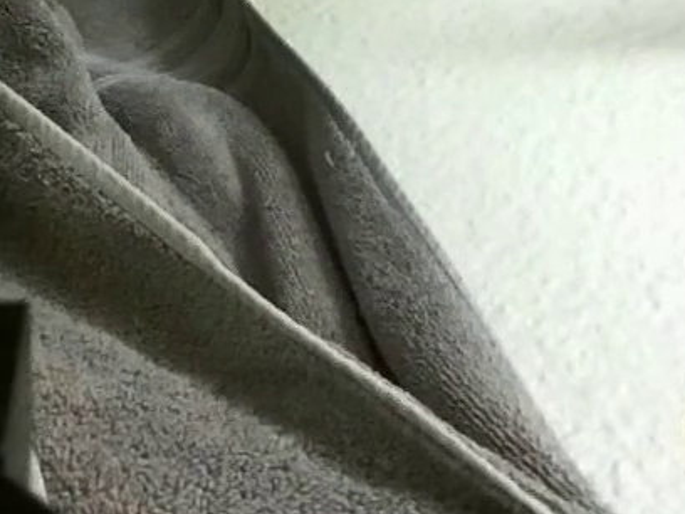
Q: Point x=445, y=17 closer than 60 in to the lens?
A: yes
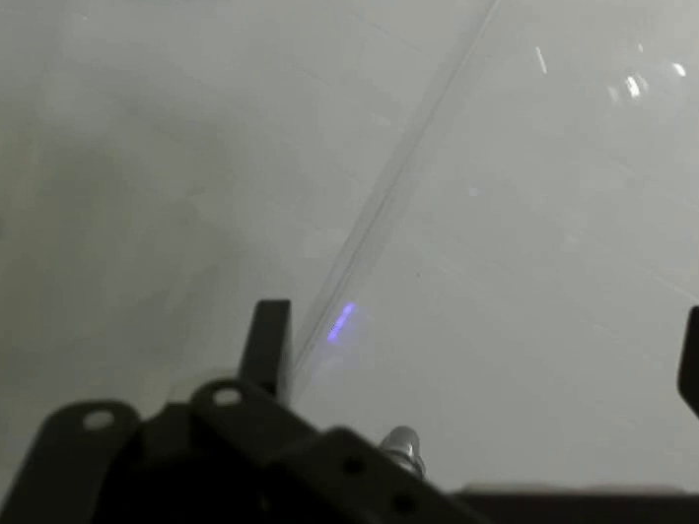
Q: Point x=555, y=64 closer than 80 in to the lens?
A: yes
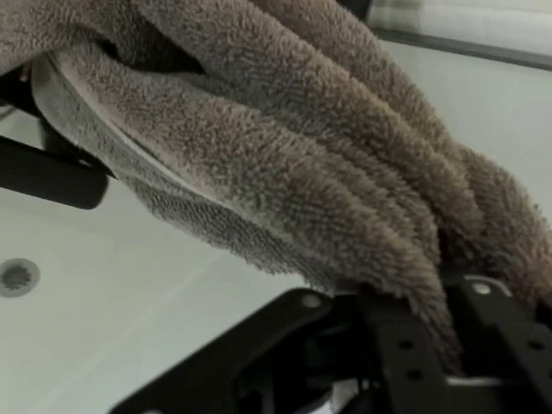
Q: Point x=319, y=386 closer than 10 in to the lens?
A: yes
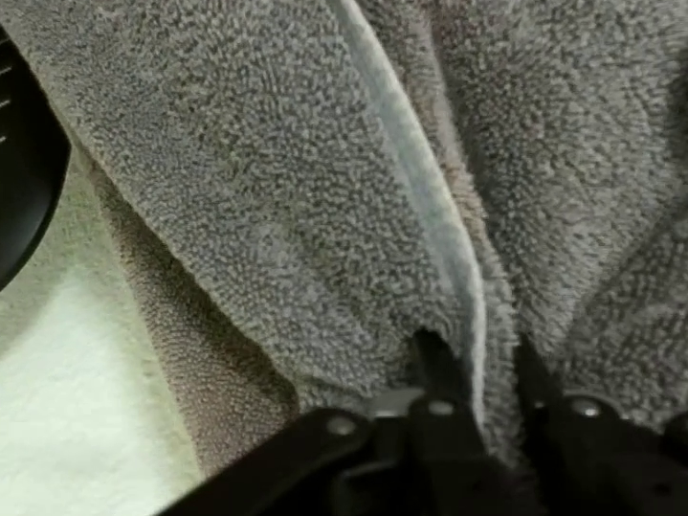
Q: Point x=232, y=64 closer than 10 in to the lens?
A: yes
